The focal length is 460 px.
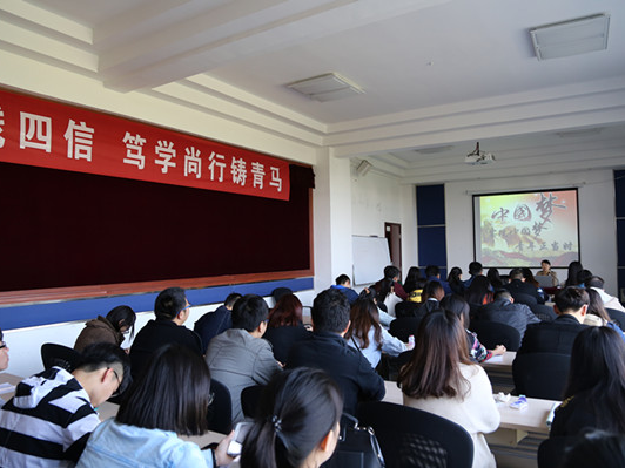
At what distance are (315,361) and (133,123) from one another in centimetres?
373

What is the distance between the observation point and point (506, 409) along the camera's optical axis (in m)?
2.13

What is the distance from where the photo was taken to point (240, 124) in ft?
19.5

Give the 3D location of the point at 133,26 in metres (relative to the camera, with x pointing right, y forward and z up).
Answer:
(-1.41, 3.59, 1.63)

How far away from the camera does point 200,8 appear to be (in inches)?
131

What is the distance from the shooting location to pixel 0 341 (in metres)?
2.19

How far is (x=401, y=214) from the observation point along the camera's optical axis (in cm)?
1071

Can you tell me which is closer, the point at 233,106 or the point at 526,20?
the point at 526,20

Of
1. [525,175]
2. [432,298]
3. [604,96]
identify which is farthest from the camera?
[525,175]

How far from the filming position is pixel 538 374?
101 inches

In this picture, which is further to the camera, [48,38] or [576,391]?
[48,38]

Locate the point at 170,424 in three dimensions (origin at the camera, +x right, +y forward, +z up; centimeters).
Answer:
(-39, 126, -53)

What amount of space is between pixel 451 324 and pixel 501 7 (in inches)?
116

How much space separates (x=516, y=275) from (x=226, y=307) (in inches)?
165

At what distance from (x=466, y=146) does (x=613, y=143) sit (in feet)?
8.35

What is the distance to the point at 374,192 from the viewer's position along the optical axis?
9.50m

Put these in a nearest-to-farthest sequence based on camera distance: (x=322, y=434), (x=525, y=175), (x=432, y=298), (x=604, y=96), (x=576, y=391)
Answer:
(x=322, y=434)
(x=576, y=391)
(x=432, y=298)
(x=604, y=96)
(x=525, y=175)

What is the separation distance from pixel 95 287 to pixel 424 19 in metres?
3.96

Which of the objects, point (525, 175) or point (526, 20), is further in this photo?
point (525, 175)

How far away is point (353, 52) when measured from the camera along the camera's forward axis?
4.44m

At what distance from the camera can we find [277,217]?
697 cm

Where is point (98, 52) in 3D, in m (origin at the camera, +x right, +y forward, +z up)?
(-1.89, 4.02, 1.60)

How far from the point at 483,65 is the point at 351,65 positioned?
4.54 ft
